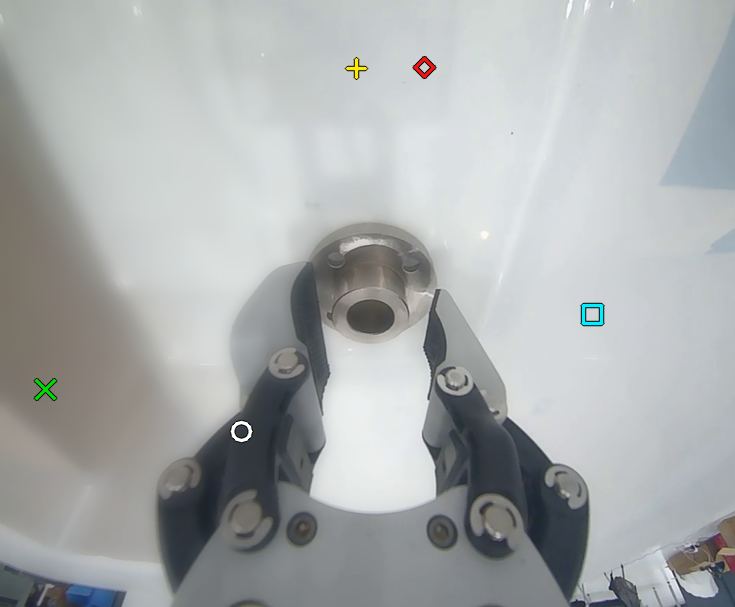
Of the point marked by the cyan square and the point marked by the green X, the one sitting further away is the point marked by the cyan square.
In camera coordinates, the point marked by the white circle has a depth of 74 millimetres.
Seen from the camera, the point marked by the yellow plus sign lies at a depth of 95 millimetres.
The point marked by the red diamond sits 95 millimetres from the camera.
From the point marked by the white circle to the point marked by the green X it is 98 millimetres.
